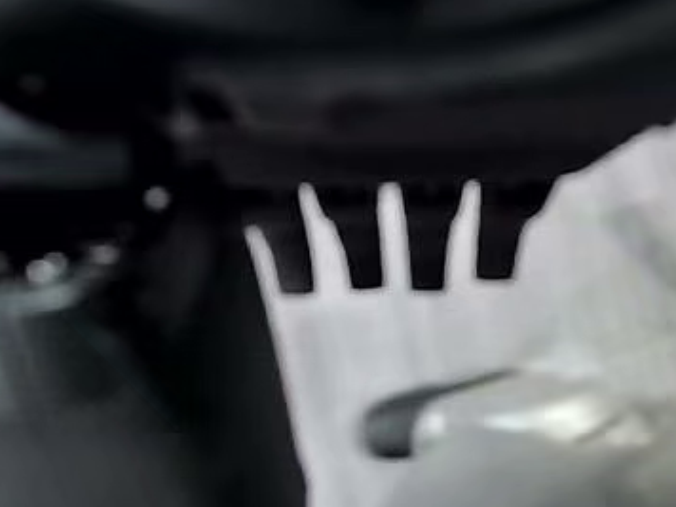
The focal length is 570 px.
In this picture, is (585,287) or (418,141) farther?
(585,287)

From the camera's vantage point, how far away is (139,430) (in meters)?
0.07

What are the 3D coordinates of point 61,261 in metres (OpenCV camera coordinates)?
(-0.029, 0.001, 0.067)

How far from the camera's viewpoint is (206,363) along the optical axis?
70mm

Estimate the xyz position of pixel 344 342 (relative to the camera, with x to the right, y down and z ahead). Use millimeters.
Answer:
(8, 100, 649)

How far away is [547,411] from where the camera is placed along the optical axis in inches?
7.93

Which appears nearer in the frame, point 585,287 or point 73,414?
point 73,414

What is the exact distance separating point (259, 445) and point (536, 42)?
0.06 meters

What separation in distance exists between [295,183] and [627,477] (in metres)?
0.13

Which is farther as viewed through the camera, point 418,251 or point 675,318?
point 675,318

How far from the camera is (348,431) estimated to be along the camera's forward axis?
25.73 inches

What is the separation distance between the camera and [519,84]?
0.05 m

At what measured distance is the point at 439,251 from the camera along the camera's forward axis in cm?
12.9

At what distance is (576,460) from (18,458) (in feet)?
0.46

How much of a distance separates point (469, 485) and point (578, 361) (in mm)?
462

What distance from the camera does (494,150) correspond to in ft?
0.21

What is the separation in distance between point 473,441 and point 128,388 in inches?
5.80

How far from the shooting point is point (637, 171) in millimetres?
539

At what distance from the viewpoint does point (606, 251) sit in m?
0.55

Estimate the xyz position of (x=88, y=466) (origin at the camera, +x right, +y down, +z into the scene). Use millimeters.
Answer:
(-27, 24, 68)

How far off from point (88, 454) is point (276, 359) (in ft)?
0.09

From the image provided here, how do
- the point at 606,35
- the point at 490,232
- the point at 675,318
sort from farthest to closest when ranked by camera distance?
the point at 675,318 → the point at 490,232 → the point at 606,35

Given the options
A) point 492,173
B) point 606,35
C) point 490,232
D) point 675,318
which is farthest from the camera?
point 675,318
